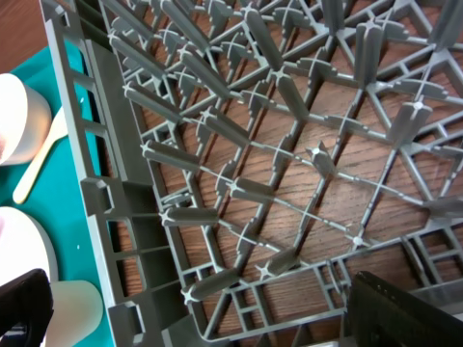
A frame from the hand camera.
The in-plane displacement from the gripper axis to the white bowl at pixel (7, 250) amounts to 26 cm to the left and 19 cm down.
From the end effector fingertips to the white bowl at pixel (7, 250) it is 41 cm.
